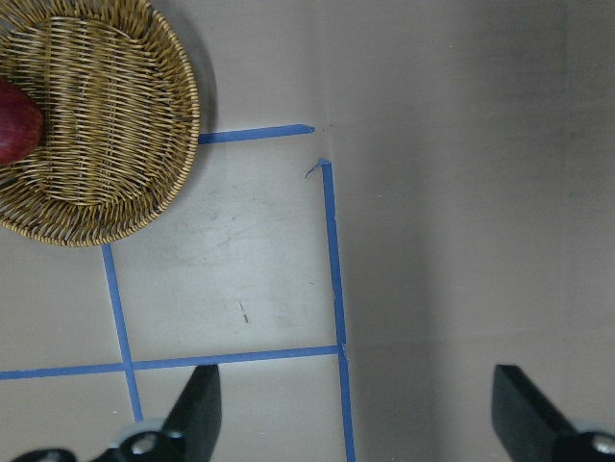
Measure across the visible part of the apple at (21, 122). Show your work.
Real size ~ 6.1 cm
Edges: (21, 89), (21, 159)
Apparent size = 159 - 89 = 70 px
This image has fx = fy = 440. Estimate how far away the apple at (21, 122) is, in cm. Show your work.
Distance = focal length * real size / apparent size = 440 * 6.1 / 70 = 38.3 cm
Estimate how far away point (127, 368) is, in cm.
49.1
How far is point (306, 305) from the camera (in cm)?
47.6
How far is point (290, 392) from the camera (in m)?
0.495
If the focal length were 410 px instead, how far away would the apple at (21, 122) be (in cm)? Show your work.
Distance = focal length * real size / apparent size = 410 * 6.1 / 70 = 35.7 cm
